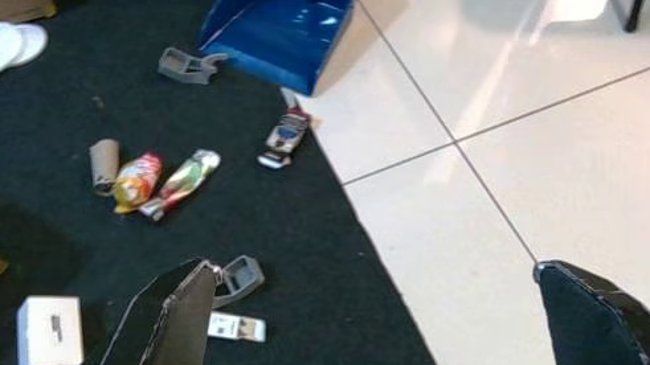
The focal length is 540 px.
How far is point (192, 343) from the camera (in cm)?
9.5
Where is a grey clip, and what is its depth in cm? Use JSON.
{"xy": [178, 65], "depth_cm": 100.0}
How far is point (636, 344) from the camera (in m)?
0.077
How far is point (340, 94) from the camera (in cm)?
101.6
